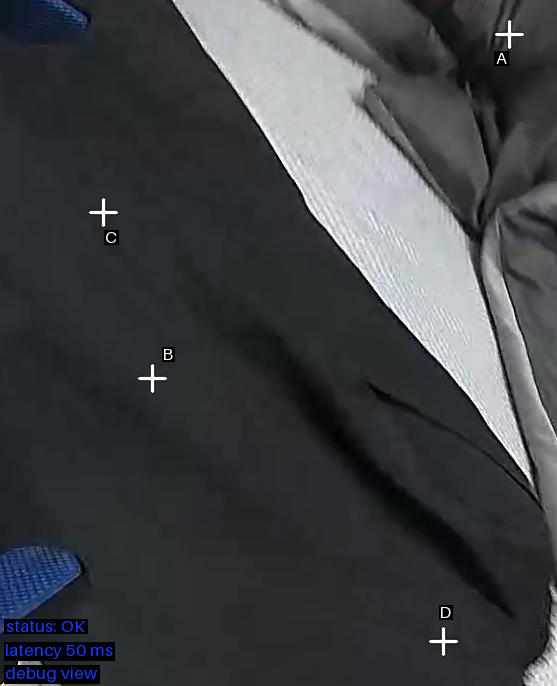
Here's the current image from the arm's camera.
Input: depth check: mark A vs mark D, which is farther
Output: mark A
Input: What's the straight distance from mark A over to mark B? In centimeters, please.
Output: 71.2
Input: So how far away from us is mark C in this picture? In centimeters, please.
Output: 25.0
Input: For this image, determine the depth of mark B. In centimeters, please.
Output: 22.2
